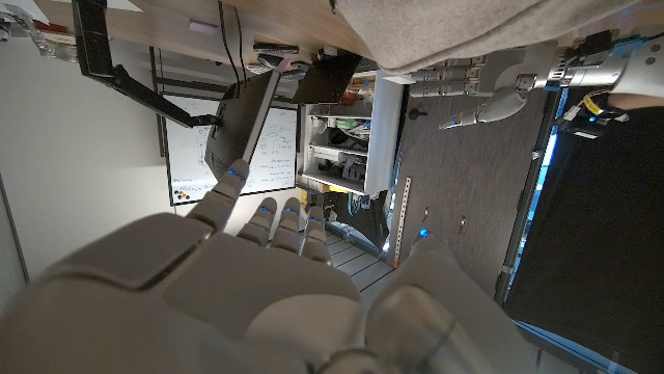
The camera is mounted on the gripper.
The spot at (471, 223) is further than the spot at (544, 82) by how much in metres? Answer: About 1.42 meters.
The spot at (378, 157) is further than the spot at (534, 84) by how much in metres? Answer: About 1.64 meters.
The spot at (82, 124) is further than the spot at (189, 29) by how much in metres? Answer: About 0.78 meters.
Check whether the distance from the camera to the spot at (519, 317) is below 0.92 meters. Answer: Nope.
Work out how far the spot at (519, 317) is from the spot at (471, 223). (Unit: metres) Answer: About 0.69 meters.
